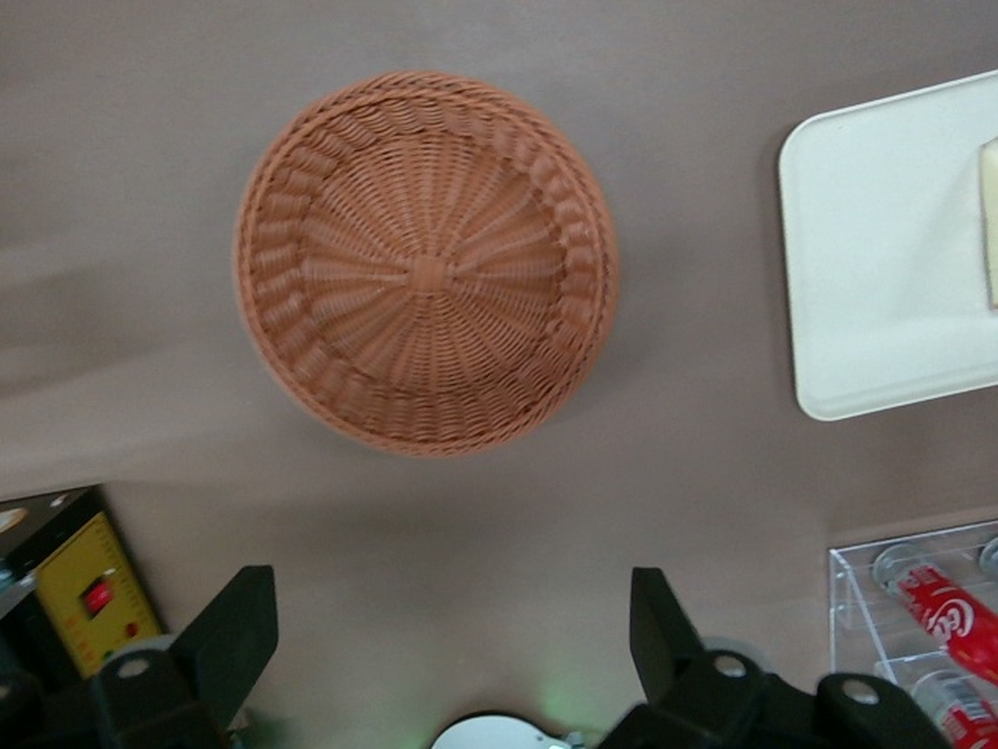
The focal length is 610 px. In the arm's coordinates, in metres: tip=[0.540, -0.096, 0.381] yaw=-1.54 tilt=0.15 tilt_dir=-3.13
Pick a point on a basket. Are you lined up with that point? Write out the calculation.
Basket: at (424, 264)
Spot straight below the gripper: (486, 310)
Error right in the image ≈ -0.050 m
Error up in the image ≈ 0.040 m
Image right, in the arm's axes = (cos(yaw), sin(yaw)) = (cos(-1.54), sin(-1.54)) = (0.031, -1.000)
Image up, in the arm's axes = (-sin(yaw), cos(yaw)) = (1.000, 0.031)
Move = error right * image right + error up * image up = -0.050 * (0.031, -1.000) + 0.040 * (1.000, 0.031) = (0.038, 0.051) m
New position = tip + move = (0.540, -0.096) + (0.038, 0.051) = (0.578, -0.045) m
Distance to move = sqrt(0.038^2 + 0.051^2) = 0.064 m
Lined up (within 0.02 m)? 0.064 >= 0.02, so no
